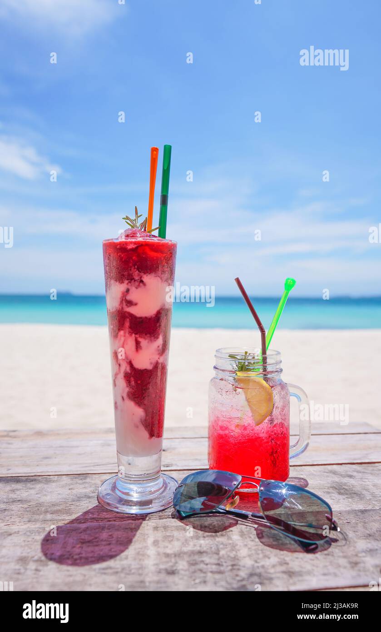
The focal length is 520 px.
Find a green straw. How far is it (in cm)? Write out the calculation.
Pixel: (165, 190)
Opposite edges: (162, 238), (168, 145)
Span in pixels = √((168 - 162)² + (238 - 145)²) = 93 px
Physical span ≈ 8.5 cm
Depth = focal length × physical span / span in pixels = 520 × 8.5 / 93 = 47.5 cm
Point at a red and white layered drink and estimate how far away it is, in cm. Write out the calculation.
Pixel: (139, 357)
Opposite edges: (136, 511), (139, 231)
Span in pixels = √((139 - 136)² + (511 - 231)²) = 280 px
Physical span ≈ 25.0 cm
Depth = focal length × physical span / span in pixels = 520 × 25.0 / 280 = 46.4 cm
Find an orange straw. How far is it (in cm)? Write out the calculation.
Pixel: (152, 184)
Opposite edges: (149, 230), (155, 147)
Span in pixels = √((155 - 149)² + (230 - 147)²) = 83 px
Physical span ≈ 7.5 cm
Depth = focal length × physical span / span in pixels = 520 × 7.5 / 83 = 47.0 cm
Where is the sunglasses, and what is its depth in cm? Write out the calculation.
Pixel: (272, 505)
Opposite edges: (178, 486), (336, 524)
Span in pixels = √((336 - 178)² + (524 - 486)²) = 163 px
Physical span ≈ 13.2 cm
Depth = focal length × physical span / span in pixels = 520 × 13.2 / 163 = 42.1 cm
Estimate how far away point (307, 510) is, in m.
0.408
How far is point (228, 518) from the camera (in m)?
0.423
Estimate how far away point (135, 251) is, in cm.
44.9
